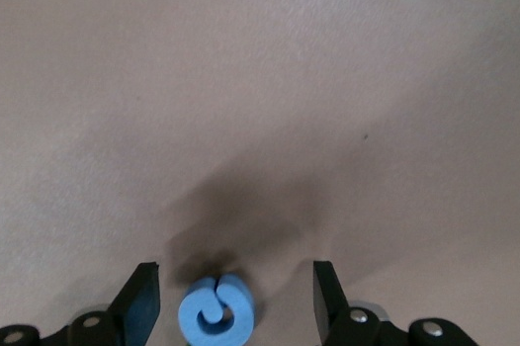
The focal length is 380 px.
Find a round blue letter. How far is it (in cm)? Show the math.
Position in the image: (216, 313)
Endpoints: (178, 322), (254, 310)
Apparent span = sqrt((254 - 178)**2 + (322 - 310)**2) = 77 px
Actual span ~ 3.2 cm
Depth = focal length * actual span / apparent span = 380 * 3.2 / 77 = 15.8 cm
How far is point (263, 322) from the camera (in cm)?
16.7
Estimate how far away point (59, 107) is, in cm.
15.6
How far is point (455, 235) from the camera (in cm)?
15.9
